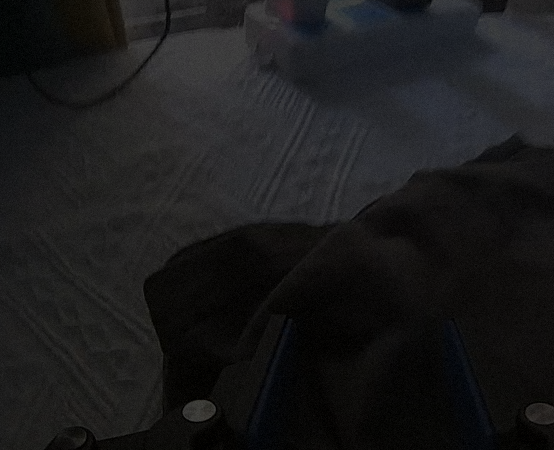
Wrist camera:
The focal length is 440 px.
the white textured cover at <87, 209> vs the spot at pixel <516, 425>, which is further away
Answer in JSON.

{"value": "white textured cover at <87, 209>"}

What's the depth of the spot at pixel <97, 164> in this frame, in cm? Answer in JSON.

{"value_cm": 22.2}

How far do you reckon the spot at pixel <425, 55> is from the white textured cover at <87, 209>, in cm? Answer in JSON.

{"value_cm": 25.1}

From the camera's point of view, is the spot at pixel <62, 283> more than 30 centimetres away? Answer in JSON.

{"value": false}

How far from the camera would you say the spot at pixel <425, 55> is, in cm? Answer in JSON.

{"value_cm": 29.7}

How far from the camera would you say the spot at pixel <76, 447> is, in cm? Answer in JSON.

{"value_cm": 7.4}

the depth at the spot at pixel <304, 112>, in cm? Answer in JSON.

{"value_cm": 25.0}

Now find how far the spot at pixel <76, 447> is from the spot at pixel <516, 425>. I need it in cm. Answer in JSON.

{"value_cm": 8.5}

